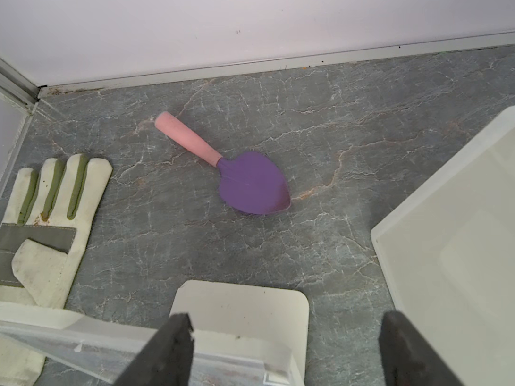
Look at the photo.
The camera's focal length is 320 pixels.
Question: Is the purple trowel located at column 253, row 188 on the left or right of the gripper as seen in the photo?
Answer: Left, I think.

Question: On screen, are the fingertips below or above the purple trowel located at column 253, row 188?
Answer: The fingertips appear below the purple trowel located at column 253, row 188 in the image.

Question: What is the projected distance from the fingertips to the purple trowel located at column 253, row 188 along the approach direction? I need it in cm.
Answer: Approximately 27.0cm.

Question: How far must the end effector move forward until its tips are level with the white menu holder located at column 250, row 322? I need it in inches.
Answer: Close to 6.3in.

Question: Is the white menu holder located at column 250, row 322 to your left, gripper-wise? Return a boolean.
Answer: true

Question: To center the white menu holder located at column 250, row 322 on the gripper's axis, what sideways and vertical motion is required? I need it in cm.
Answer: It's 2.8cm left and 21.1cm down in the gripper's frame.

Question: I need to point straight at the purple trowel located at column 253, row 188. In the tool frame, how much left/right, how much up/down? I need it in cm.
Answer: To line the gripper up with the purple trowel located at column 253, row 188 in its own frame, it should move 3.0cm left and 12.7cm down.

